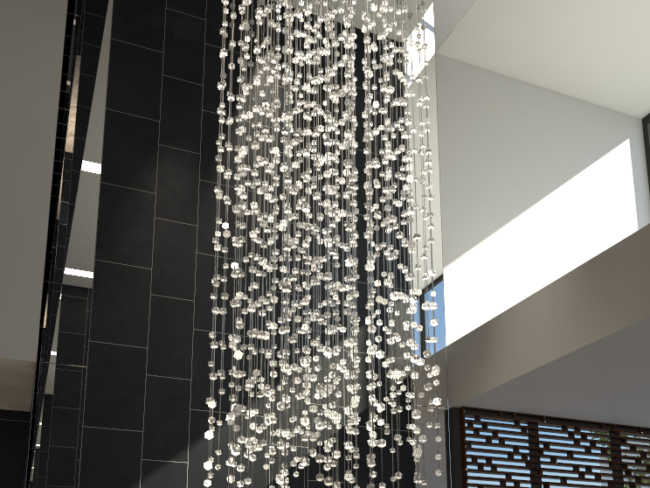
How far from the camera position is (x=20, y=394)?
5273 millimetres

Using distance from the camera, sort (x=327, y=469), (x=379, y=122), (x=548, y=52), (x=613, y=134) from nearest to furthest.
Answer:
(x=327, y=469) → (x=379, y=122) → (x=548, y=52) → (x=613, y=134)

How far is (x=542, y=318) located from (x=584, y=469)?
183 centimetres

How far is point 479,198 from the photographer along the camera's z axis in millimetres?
6581

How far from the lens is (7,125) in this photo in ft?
17.2

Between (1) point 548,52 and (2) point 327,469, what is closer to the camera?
(2) point 327,469

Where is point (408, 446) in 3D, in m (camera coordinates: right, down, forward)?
(0.61, 1.45, 5.34)

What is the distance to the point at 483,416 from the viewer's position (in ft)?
18.3

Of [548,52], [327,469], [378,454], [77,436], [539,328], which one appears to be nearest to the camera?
[327,469]

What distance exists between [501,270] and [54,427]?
3.73 m

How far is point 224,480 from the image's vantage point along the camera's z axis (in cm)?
472

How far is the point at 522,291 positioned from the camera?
635 cm

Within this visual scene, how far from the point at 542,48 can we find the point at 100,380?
4666mm

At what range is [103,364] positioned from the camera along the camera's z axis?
477 centimetres

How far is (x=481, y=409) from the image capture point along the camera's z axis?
5592mm

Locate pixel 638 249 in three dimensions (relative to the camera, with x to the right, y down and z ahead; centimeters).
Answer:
(169, 3, 416)

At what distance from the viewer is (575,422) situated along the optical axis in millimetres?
5934

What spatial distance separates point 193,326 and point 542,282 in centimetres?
306

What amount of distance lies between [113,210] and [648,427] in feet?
14.9

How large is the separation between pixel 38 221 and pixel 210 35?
2.03 metres

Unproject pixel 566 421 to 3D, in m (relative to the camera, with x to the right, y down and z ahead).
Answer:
(1.95, 1.40, 5.91)

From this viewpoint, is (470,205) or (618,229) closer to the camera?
(470,205)

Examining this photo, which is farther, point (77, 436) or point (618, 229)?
point (618, 229)
